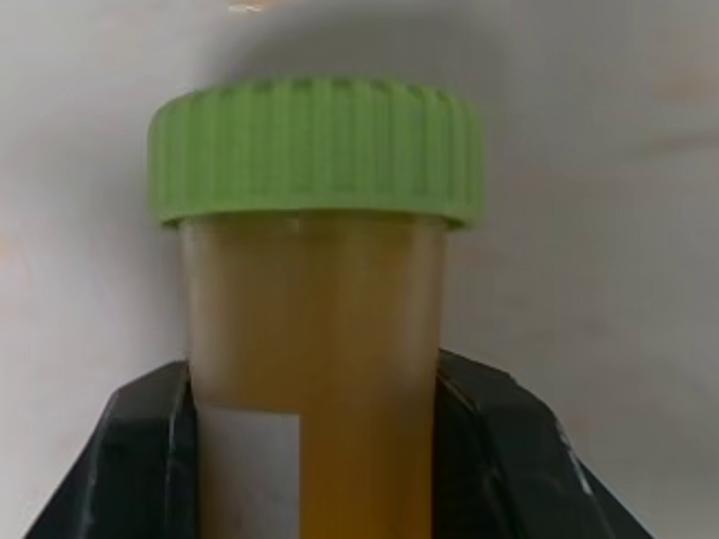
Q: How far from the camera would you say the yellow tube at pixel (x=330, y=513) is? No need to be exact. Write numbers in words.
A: eight centimetres
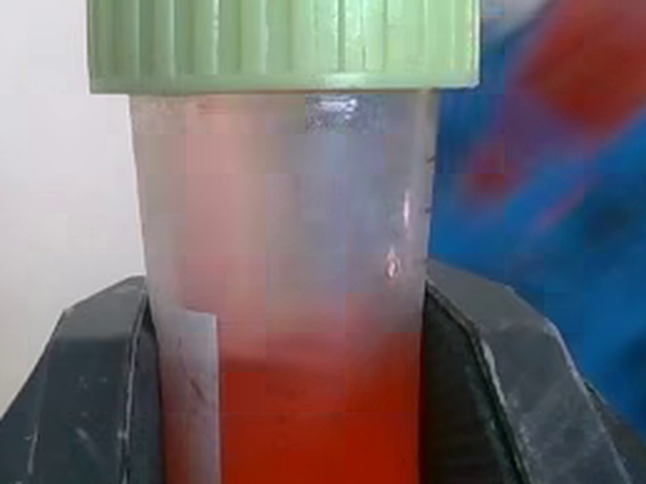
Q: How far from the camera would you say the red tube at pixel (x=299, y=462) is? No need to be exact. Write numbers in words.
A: eight centimetres
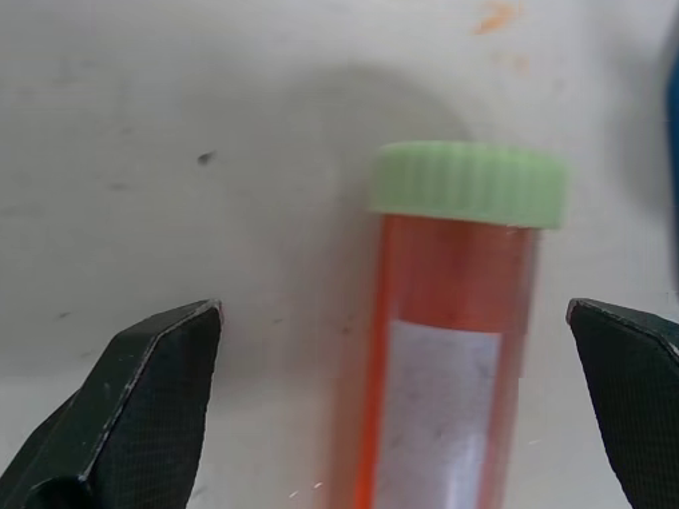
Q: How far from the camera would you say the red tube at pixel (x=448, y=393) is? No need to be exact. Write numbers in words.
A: nine centimetres
